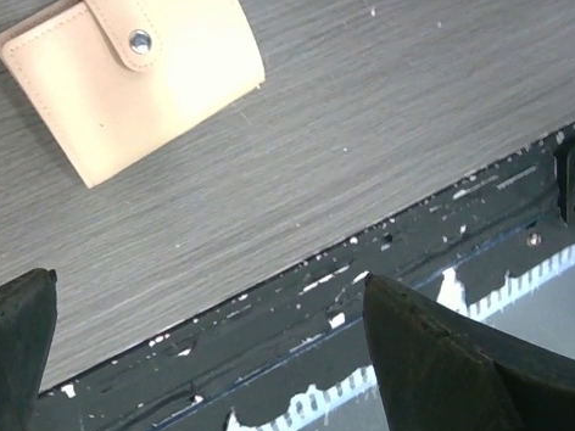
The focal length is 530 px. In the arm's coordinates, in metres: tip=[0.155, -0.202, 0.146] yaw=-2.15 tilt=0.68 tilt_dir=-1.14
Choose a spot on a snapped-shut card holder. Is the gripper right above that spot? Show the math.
Snapped-shut card holder: pixel (132, 57)
Where the gripper would land: (107, 178)
Gap right in the image ≈ 0.009 m
Gap up in the image ≈ 0.058 m
Image right, in the arm's axes = (cos(yaw), sin(yaw)) = (cos(-2.15), sin(-2.15)) = (-0.547, -0.837)
Image up, in the arm's axes = (-sin(yaw), cos(yaw)) = (0.837, -0.547)
Move = gap right * image right + gap up * image up = 0.009 * (-0.547, -0.837) + 0.058 * (0.837, -0.547) = (0.044, -0.039) m
New position = tip + move = (0.155, -0.202) + (0.044, -0.039) = (0.199, -0.241) m
Length of the move = sqrt(0.044^2 + (-0.039)^2) = 0.059 m
Lined up (within 0.02 m)? 0.059 >= 0.02, so no
